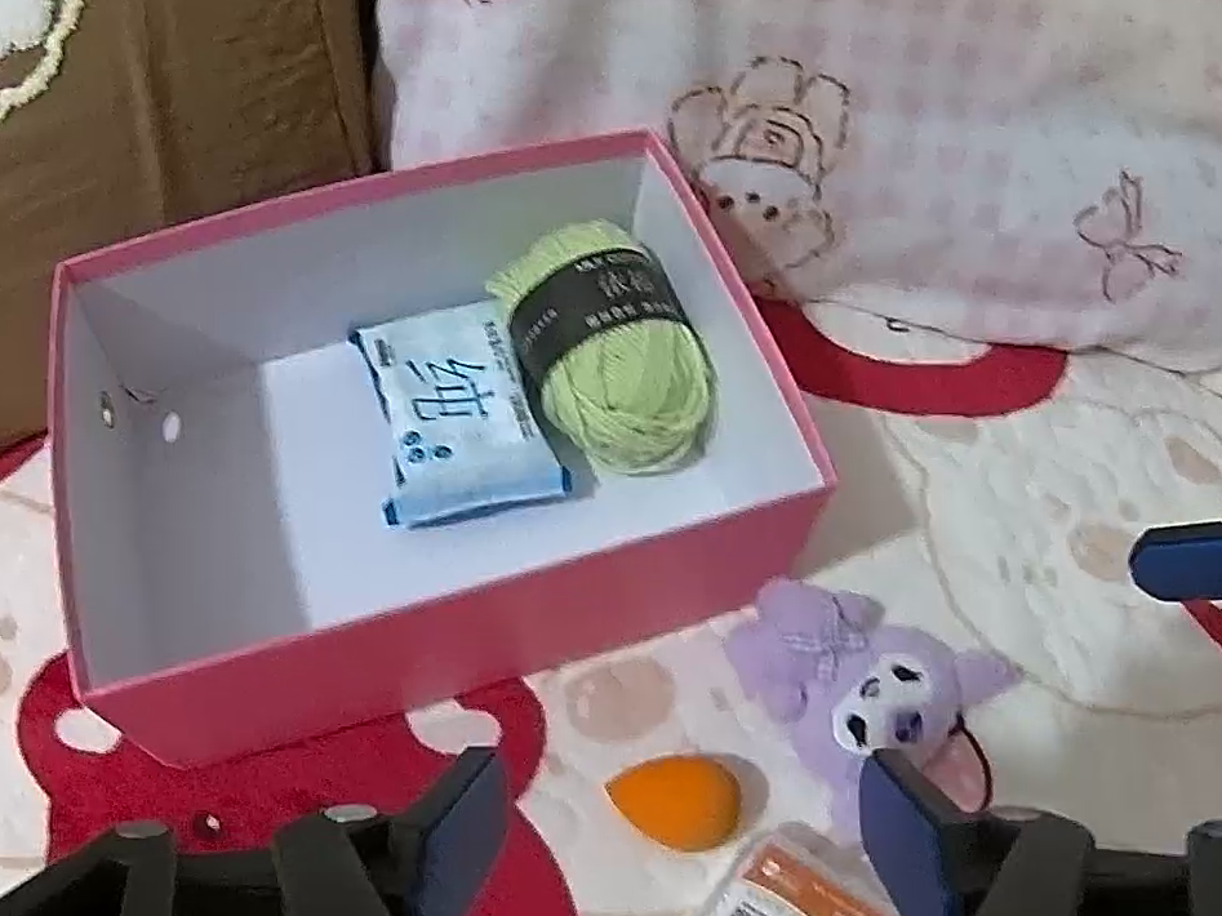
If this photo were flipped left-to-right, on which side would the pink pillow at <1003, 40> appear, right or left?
left
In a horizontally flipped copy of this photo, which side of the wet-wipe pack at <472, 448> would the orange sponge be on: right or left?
left
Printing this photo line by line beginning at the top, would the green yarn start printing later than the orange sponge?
no
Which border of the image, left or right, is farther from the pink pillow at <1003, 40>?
left
